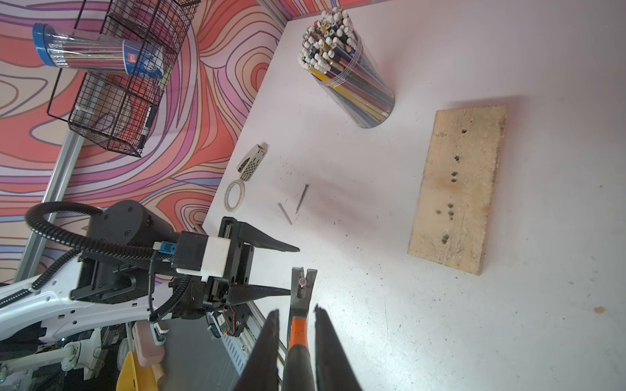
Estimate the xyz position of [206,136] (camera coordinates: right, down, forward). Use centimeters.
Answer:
(-34.3, -17.6, 70.4)

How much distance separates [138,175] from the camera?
2.021 feet

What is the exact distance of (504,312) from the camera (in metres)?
0.286

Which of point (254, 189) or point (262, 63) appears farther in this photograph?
point (262, 63)

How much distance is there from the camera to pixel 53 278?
0.947 feet

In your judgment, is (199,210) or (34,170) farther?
(199,210)

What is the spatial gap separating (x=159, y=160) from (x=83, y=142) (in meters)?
0.169

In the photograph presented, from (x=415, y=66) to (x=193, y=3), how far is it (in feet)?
1.632

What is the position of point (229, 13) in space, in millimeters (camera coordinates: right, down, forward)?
(-243, -494, 642)

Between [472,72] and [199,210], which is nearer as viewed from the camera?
[472,72]

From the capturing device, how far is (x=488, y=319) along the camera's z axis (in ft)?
0.961

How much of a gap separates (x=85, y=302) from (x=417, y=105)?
59.3cm

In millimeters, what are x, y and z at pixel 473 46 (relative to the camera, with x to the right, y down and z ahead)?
(254, -221, 375)

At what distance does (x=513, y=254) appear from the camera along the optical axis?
29.3 cm

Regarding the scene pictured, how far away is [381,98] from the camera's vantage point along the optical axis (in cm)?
40.6

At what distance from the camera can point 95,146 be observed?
0.531 metres

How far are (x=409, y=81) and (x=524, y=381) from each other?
0.420 meters

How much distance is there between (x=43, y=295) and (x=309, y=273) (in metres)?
0.406

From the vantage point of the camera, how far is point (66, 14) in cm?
41.6

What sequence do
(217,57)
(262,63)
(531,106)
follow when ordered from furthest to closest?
(262,63) > (217,57) > (531,106)

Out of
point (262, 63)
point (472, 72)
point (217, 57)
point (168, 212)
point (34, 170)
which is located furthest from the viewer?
point (262, 63)

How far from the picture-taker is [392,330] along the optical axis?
1.153 ft

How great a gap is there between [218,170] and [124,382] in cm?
68.6
